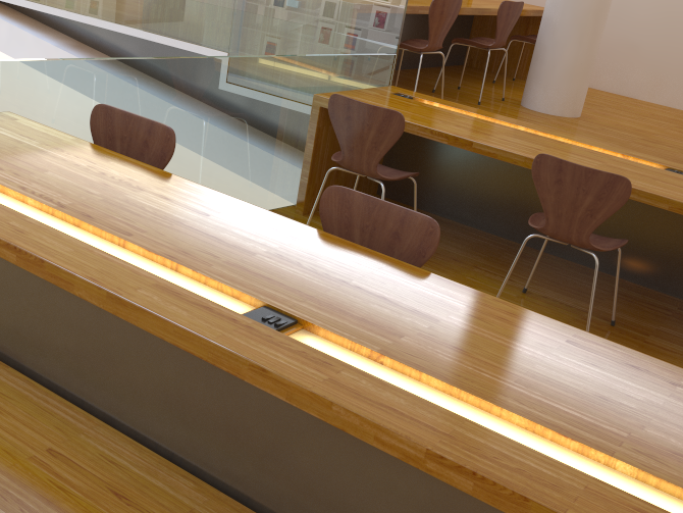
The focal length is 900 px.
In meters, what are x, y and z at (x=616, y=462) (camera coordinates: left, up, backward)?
(-0.48, -0.36, -1.60)

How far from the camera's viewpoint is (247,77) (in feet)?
13.3

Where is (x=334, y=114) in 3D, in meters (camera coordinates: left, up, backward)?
(0.03, 0.62, -3.99)

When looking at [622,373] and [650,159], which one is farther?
[650,159]

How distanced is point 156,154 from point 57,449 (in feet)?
4.33

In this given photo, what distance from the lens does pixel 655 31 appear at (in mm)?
7700

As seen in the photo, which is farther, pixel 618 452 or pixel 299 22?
pixel 299 22

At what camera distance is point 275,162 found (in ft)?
14.5

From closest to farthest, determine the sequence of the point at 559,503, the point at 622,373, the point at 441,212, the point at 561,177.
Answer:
the point at 559,503, the point at 622,373, the point at 561,177, the point at 441,212

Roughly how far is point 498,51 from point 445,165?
3.41 meters

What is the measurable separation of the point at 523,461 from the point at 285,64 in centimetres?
304

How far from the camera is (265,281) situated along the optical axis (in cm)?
208

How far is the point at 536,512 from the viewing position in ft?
4.71

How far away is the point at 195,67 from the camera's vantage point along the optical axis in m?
3.80

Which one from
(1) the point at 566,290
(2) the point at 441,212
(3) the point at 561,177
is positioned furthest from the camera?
(2) the point at 441,212

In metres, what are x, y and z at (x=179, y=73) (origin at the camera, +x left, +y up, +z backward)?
(0.67, 0.75, -3.74)

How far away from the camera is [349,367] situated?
175 cm

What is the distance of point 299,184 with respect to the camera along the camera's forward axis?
4.64 metres

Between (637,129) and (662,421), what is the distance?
5027 mm

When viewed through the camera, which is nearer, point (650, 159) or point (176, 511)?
point (176, 511)

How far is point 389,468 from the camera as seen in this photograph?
159 centimetres

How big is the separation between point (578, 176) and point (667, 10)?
4.86 meters

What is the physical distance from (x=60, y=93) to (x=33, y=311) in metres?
1.47
